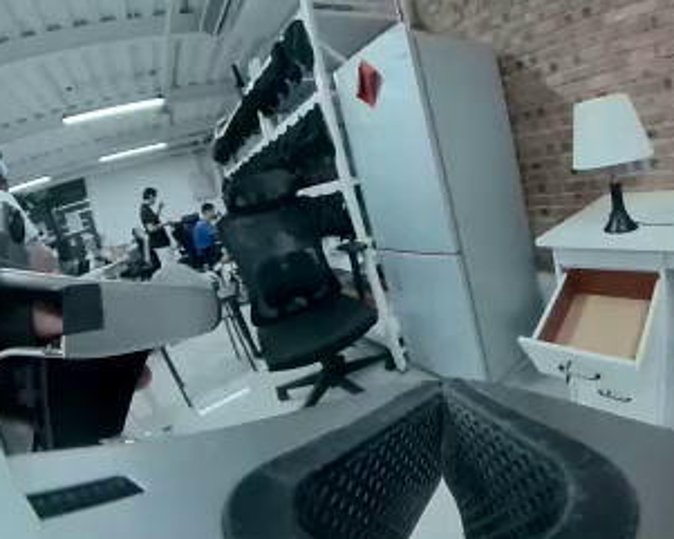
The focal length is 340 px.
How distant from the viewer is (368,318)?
151.8 cm

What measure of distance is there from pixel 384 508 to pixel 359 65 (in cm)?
143.4

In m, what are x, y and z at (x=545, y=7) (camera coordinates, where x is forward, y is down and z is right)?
(0.963, -1.099, 0.799)

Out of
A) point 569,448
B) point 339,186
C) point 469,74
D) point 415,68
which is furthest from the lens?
point 339,186

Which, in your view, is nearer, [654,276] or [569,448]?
[569,448]

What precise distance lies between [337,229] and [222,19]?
237.0 centimetres

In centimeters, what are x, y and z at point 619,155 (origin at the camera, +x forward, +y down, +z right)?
(57.0, -25.5, 64.1)

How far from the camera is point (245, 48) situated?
3601 millimetres

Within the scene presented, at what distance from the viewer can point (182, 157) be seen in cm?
519.8

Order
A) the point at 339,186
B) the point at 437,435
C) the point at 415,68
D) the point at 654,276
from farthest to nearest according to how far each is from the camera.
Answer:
the point at 339,186
the point at 415,68
the point at 654,276
the point at 437,435

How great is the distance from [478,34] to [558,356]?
1.515 metres

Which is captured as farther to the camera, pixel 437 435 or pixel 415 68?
pixel 415 68

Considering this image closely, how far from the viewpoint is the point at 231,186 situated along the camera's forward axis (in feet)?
5.683

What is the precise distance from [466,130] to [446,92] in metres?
0.172

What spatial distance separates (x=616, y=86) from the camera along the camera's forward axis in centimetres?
85.9

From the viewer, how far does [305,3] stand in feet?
4.470

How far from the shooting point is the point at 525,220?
4.601 feet

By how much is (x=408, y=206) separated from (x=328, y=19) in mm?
1051

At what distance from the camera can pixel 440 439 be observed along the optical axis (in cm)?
10.4

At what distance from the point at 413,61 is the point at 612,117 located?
0.705m

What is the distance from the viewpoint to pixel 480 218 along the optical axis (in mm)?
1247

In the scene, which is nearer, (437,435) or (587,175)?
(437,435)

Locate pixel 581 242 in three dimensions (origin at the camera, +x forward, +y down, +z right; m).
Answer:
(0.737, -0.054, 0.635)
